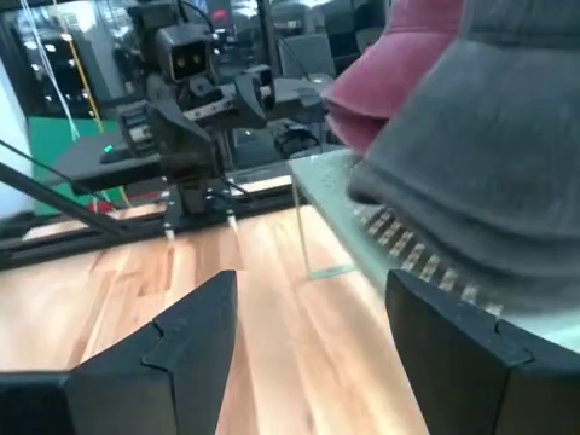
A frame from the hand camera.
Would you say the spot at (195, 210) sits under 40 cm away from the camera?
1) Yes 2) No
2
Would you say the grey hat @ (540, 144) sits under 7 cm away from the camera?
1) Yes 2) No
2
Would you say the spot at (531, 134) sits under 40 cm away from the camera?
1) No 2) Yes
2
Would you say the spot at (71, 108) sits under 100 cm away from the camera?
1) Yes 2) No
2
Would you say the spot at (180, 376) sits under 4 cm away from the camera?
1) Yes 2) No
2
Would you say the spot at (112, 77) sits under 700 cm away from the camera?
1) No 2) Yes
2
